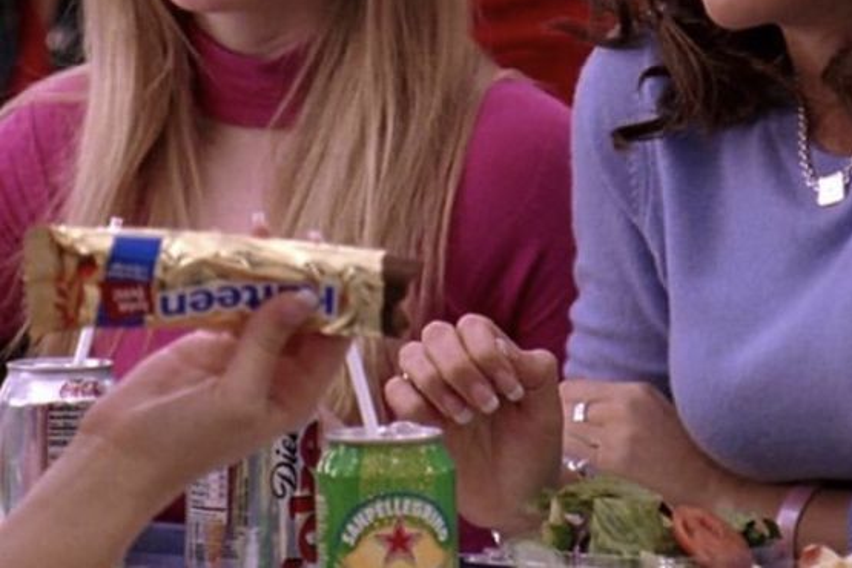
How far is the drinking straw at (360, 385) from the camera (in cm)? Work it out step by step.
Edges: (350, 342), (372, 431)
True size ≈ 4.1 cm
Size in pixels = √((372 − 350)² + (431 − 342)²) = 92 px
Focal length ≈ 6970 px
Distance = focal length × true size / size in pixels = 6970 × 4.1 / 92 = 310.6 cm
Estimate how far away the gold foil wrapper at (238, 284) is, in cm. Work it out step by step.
Edges: (22, 281), (415, 279)
True size ≈ 17.1 cm
Size in pixels = √((415 − 22)² + (281 − 279)²) = 393 px
Distance = focal length × true size / size in pixels = 6970 × 17.1 / 393 = 303.3 cm
